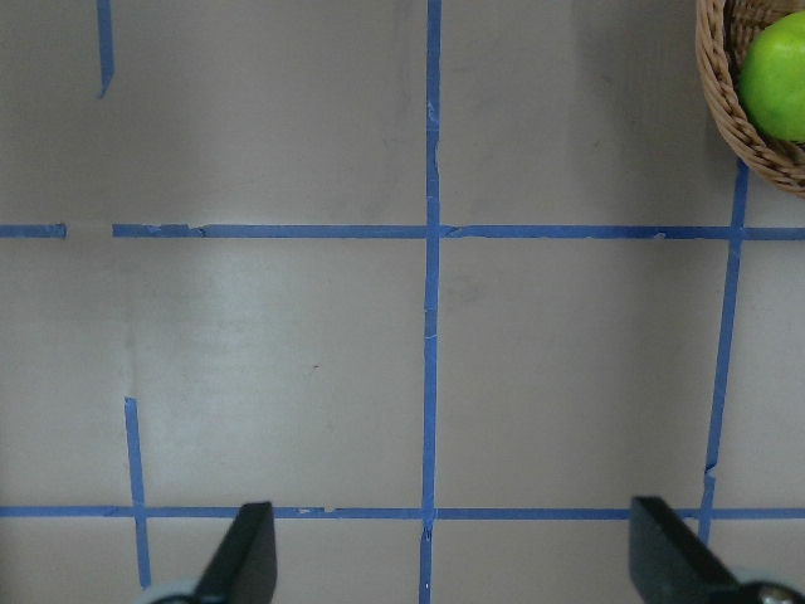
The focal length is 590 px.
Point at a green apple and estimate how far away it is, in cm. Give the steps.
Pixel: (772, 74)
Opposite edges: (771, 25), (771, 135)
Span in the image = 135 − 25 = 110 px
True span ≈ 6.8 cm
Depth = focal length × true span / span in the image = 590 × 6.8 / 110 = 36.5 cm
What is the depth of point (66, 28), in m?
0.425
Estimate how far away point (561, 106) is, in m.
0.435
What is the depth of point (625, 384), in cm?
47.3
